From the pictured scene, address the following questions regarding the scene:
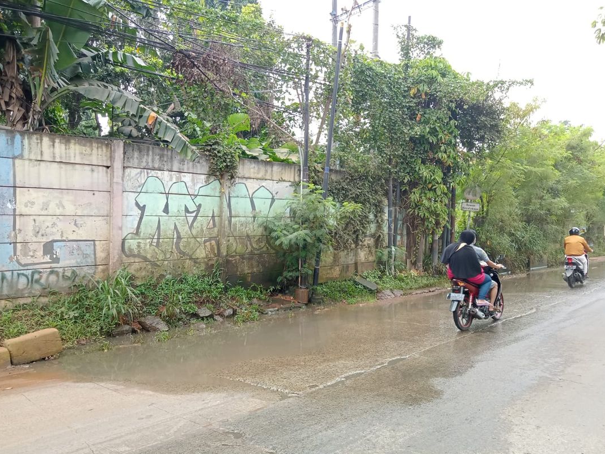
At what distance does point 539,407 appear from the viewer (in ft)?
13.8

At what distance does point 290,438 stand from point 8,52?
7.33 metres

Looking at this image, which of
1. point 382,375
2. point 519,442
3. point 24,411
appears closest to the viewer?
point 519,442

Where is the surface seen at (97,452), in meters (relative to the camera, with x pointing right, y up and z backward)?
(-1.59, -1.75, -3.52)

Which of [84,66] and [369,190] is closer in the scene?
[84,66]

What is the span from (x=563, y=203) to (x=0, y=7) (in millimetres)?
17401

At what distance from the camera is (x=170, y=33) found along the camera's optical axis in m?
8.63

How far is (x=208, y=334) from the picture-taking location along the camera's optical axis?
727 centimetres

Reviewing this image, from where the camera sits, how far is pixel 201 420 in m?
4.09

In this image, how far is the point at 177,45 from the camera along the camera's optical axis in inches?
404

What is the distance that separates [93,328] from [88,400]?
7.18 ft

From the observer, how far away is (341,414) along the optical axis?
4.15 metres

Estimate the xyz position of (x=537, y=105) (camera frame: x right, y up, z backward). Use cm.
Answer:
(768, 397, -1433)

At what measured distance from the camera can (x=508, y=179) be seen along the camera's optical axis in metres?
14.2

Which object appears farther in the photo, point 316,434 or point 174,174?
point 174,174

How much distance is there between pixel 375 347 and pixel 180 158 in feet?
15.7

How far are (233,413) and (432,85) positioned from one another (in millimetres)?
10314

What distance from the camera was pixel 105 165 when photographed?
24.1 ft

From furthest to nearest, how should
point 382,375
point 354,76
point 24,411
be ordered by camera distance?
point 354,76
point 382,375
point 24,411

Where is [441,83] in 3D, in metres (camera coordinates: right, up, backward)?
(3.70, 3.83, -11.78)

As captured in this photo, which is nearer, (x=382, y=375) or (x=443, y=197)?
(x=382, y=375)

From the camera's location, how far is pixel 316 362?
19.2ft

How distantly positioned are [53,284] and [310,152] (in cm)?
611
